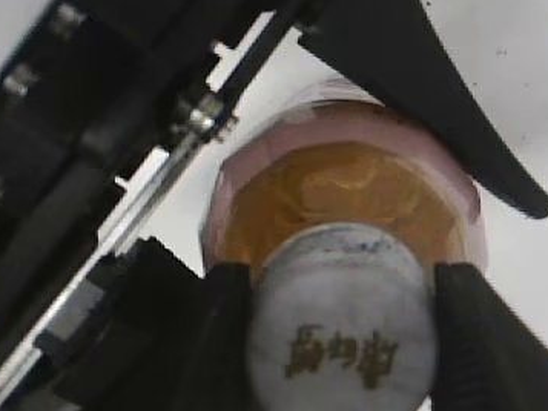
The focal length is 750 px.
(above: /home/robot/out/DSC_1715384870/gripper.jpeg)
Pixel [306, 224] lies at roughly 13.5 centimetres from the camera.
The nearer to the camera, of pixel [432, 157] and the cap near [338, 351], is the cap near [338, 351].
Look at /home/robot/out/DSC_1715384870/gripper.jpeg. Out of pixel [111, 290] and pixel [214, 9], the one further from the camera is pixel [111, 290].
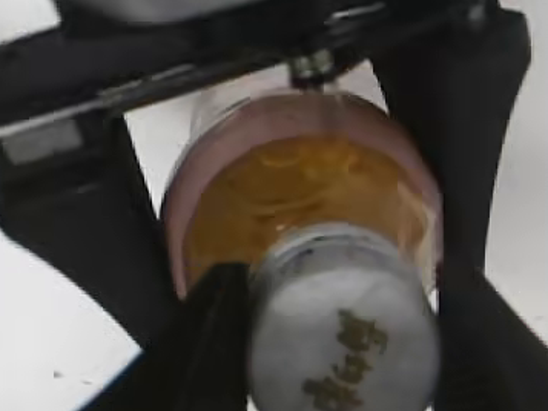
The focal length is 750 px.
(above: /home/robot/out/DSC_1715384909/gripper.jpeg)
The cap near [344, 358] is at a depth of 10.3 centimetres.
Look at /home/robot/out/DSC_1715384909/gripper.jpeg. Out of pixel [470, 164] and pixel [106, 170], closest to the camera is pixel [106, 170].
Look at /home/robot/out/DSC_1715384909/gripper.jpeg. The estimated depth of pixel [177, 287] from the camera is 15.1 centimetres.
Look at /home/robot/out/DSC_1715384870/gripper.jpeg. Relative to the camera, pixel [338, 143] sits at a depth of 14.4 centimetres.
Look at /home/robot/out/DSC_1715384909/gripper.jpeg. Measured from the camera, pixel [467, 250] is 17.1 centimetres away.
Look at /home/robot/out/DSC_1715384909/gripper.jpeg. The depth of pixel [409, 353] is 10.3 centimetres.
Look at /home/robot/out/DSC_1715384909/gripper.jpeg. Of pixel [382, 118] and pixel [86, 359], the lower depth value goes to pixel [382, 118].
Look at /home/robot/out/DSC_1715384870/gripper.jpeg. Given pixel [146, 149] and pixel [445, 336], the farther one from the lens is pixel [146, 149].
